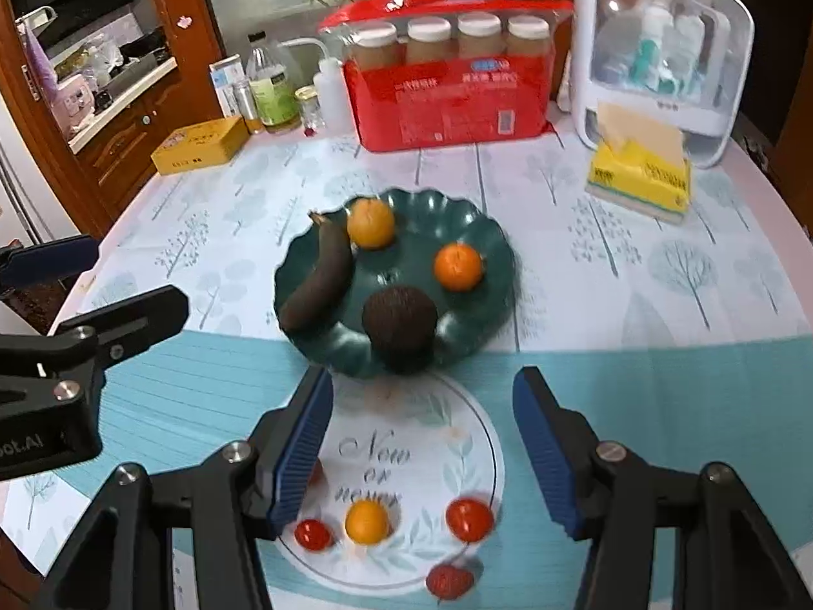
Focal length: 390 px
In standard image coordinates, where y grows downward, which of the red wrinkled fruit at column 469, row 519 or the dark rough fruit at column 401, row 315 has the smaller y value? the dark rough fruit
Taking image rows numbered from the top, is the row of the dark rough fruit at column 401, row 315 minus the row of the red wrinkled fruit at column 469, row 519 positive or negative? negative
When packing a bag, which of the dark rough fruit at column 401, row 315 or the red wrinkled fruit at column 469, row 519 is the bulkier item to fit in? the dark rough fruit
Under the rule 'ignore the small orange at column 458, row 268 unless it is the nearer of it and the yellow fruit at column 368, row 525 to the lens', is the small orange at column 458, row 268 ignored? yes
